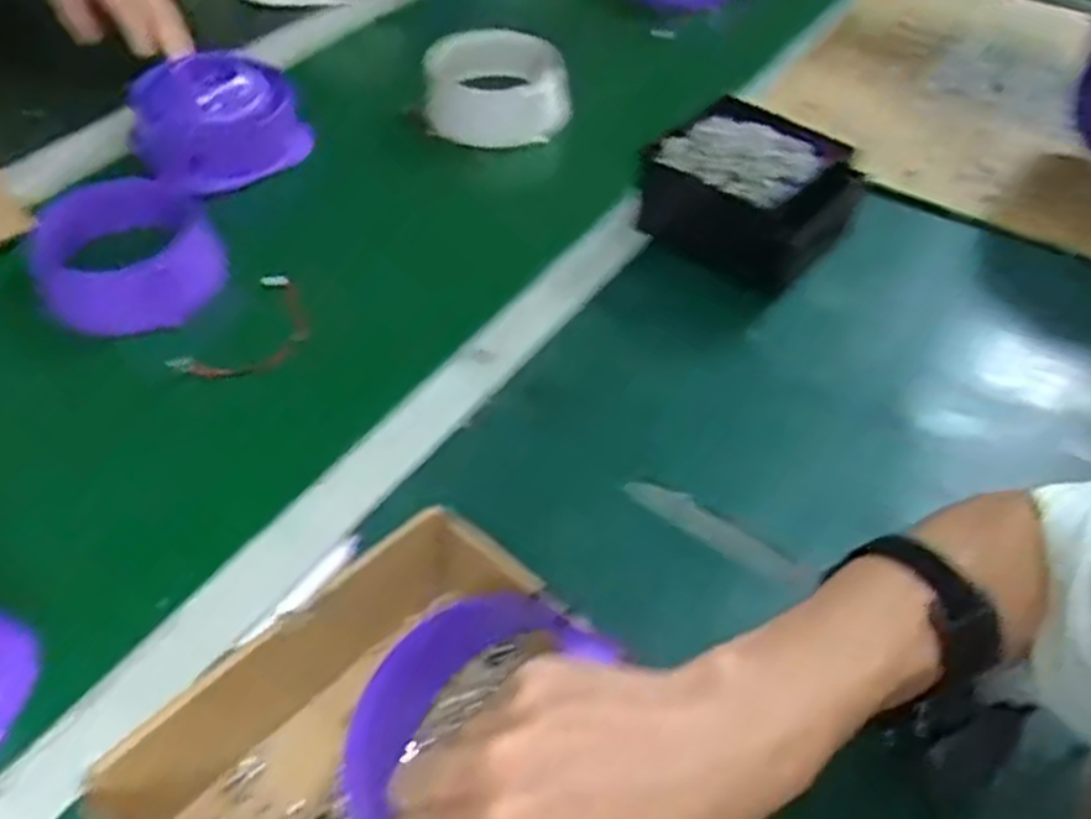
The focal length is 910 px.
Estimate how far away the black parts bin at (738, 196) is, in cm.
71.4
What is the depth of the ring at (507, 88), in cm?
87.3
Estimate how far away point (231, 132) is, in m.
0.778
